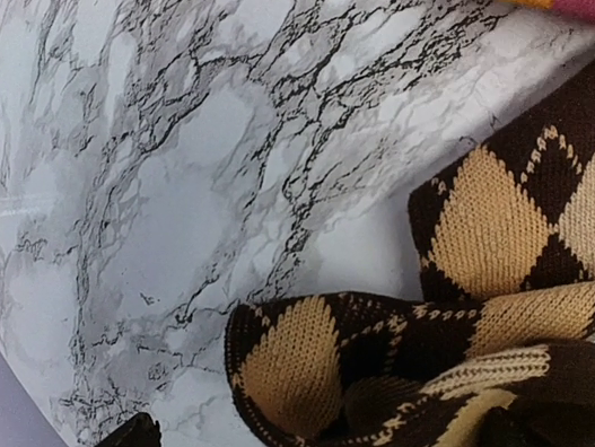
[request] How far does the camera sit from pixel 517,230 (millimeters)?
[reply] About 85 mm from the camera.
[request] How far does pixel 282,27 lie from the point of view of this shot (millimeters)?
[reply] That's 118 mm.
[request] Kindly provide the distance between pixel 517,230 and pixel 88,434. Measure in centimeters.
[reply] That's roughly 26 cm.
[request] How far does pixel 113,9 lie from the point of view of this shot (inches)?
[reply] About 6 in from the camera.
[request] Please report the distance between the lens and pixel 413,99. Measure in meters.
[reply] Estimated at 0.10 m.
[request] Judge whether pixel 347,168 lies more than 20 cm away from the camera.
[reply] no
